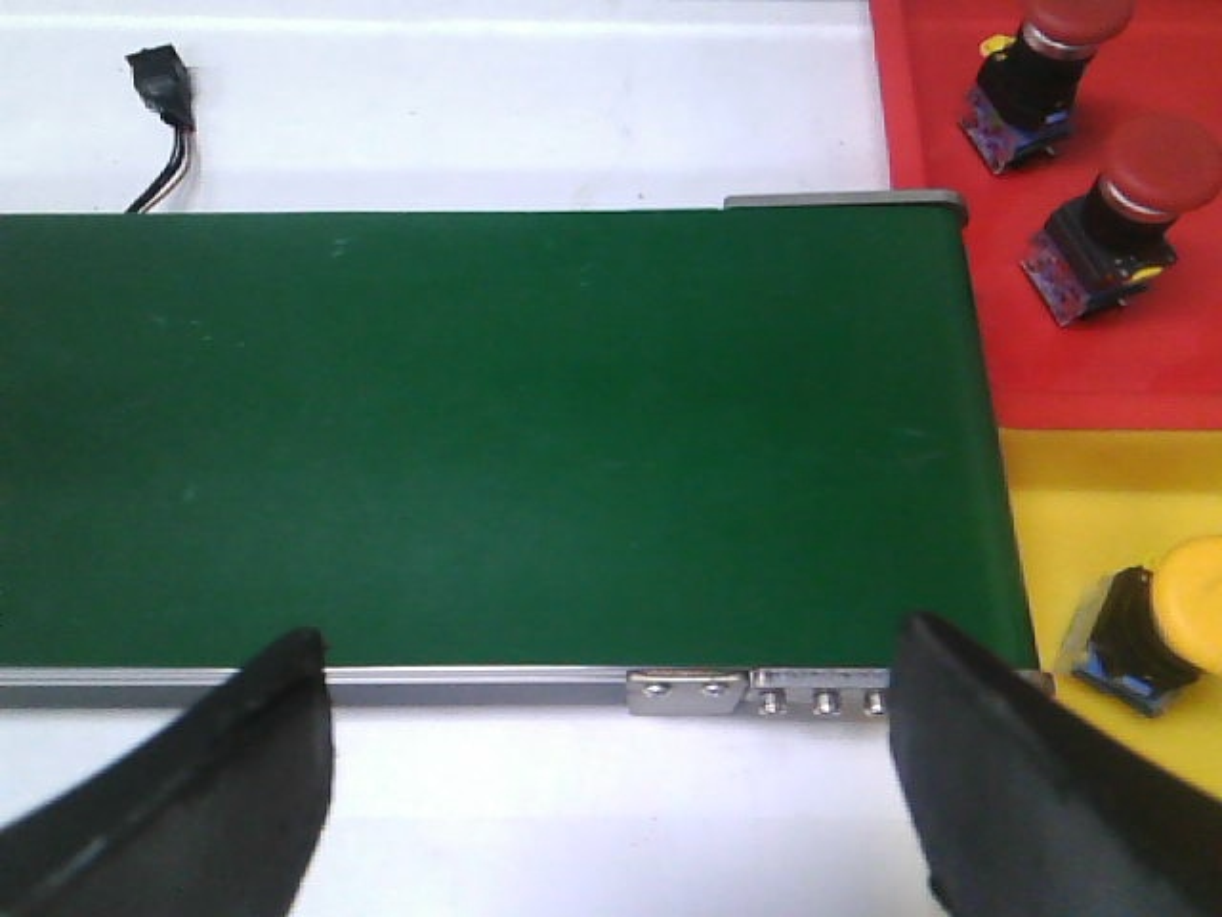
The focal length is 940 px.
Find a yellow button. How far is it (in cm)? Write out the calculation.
Position in the image: (1186, 593)
Edge pixels: (1186, 543), (1186, 660)
Size in pixels = 660 - 543 = 117 px
Actual size ≈ 3.1 cm
Depth = focal length * actual size / size in pixels = 940 * 3.1 / 117 = 24.9 cm
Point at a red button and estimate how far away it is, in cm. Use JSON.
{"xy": [1159, 157], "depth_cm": 30.3}
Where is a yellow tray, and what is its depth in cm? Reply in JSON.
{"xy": [1104, 501], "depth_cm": 33.9}
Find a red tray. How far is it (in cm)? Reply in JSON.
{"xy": [1138, 367], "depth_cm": 35.8}
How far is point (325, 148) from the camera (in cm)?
41.3
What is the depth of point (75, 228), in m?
0.316
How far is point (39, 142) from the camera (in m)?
0.422
